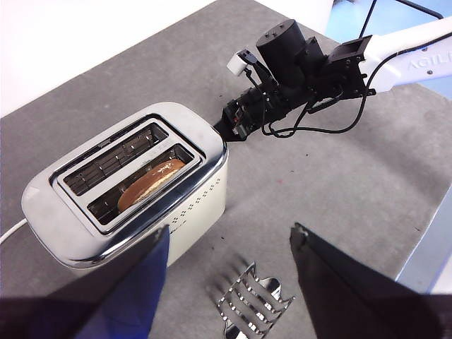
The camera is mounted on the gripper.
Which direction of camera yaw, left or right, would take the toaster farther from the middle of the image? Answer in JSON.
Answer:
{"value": "right"}
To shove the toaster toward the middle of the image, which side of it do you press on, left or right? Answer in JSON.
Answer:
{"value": "left"}
